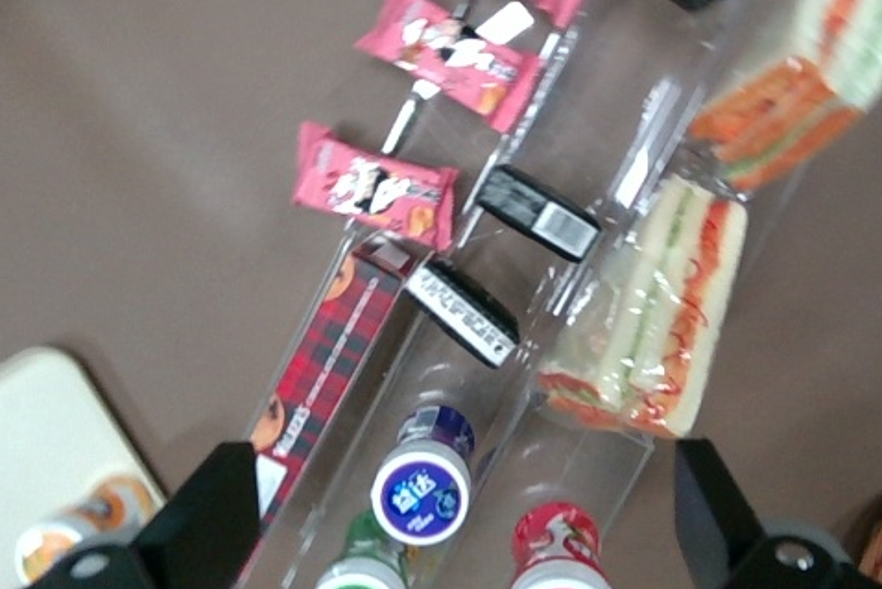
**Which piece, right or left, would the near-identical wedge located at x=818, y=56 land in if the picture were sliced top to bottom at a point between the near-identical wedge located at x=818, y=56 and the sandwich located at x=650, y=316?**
right

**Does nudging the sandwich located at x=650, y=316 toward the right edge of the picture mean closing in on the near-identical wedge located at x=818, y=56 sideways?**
yes

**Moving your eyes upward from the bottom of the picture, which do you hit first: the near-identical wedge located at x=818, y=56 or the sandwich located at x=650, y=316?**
the sandwich

